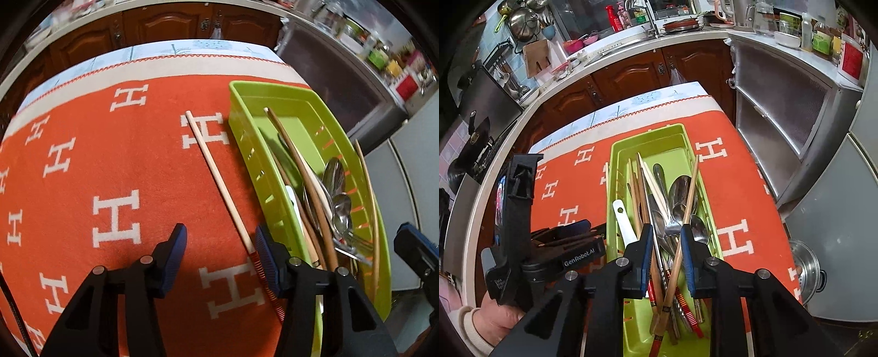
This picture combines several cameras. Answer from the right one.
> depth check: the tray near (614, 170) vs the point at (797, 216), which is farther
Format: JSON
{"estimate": "point at (797, 216)"}
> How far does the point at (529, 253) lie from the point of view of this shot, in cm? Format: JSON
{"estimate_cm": 9.5}
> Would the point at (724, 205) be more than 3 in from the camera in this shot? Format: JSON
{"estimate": true}
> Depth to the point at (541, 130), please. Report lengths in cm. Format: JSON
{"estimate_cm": 69.7}
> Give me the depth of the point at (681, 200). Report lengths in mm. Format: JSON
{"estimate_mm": 204}
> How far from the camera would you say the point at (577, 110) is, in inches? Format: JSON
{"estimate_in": 30.9}
